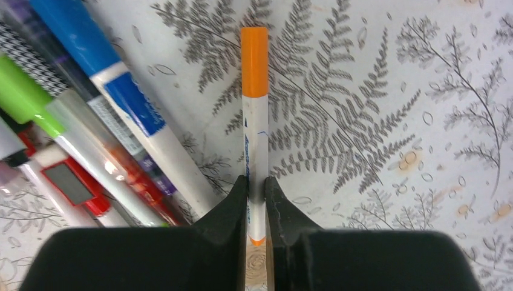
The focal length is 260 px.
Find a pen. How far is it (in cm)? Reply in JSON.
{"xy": [253, 34], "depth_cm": 10.8}
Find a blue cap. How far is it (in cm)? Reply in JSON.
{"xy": [63, 13], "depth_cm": 9.4}
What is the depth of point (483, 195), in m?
0.20
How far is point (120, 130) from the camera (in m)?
0.12
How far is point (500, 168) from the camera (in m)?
0.19
